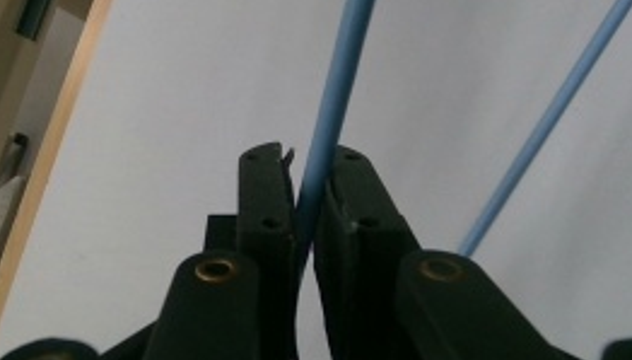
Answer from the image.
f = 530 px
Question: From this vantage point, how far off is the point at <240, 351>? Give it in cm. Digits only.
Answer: 5.8

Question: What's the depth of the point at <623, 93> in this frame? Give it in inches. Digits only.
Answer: 7.1

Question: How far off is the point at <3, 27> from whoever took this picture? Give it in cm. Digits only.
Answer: 125.6

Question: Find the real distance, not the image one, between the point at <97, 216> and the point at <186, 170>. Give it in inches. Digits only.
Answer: 3.7

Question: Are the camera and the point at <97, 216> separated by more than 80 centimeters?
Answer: no

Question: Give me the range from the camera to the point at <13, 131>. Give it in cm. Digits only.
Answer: 198.2

